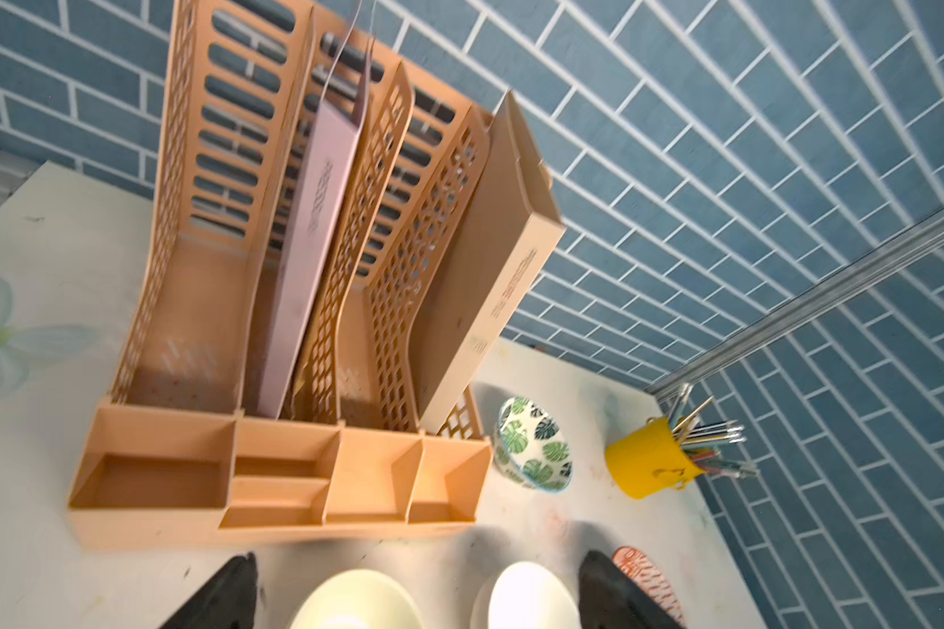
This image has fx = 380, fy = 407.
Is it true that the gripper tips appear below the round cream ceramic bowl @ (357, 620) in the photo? no
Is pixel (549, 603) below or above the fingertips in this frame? below
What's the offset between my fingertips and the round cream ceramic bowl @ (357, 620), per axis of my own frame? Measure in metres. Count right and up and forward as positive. [-0.05, -0.26, 0.13]
